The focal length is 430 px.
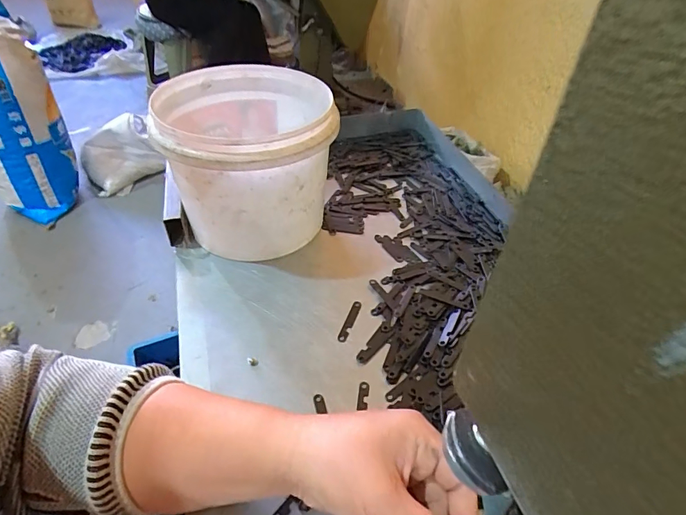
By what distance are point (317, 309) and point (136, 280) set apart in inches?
51.95

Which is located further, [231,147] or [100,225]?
[100,225]

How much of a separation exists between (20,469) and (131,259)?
5.034 ft

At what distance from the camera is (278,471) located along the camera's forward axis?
0.826 feet

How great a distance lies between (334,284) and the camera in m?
0.463

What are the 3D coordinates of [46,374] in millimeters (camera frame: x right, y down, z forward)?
(-201, 79, 293)

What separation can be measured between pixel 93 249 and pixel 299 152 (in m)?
1.601

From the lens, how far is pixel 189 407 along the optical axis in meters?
0.284

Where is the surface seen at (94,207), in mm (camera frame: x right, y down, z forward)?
(-1046, -210, 1804)

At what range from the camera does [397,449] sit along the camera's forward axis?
0.813 feet

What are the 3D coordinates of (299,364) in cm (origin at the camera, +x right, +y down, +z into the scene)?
(-3.9, 9.7, 38.9)

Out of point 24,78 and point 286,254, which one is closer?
point 286,254

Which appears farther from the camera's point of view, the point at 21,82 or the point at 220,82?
the point at 21,82

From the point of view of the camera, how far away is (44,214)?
1.695 metres

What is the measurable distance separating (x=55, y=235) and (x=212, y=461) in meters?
1.781

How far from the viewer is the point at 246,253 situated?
1.550 ft

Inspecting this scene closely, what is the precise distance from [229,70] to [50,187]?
5.069 ft

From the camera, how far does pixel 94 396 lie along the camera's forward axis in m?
0.281

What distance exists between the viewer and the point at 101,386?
0.289m

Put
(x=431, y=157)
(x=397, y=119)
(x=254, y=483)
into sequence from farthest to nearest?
(x=397, y=119)
(x=431, y=157)
(x=254, y=483)

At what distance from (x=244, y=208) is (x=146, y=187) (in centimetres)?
166.6

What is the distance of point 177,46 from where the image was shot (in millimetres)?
2217

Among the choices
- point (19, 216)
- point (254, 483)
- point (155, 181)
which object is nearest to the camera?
point (254, 483)
